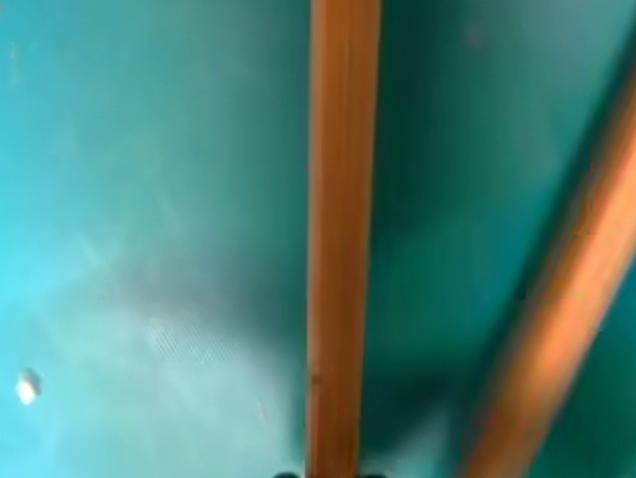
What's the depth to the point at [73, 306] in meters?
0.095 m.

What's the depth to the point at [307, 346] in meters?
0.095 m.

What's the depth to the point at [153, 57] in meters?
0.082 m.

What's the depth to the point at [297, 292] in meters?
0.092 m.

What's the depth to the point at [344, 316] in meters?
0.087 m.

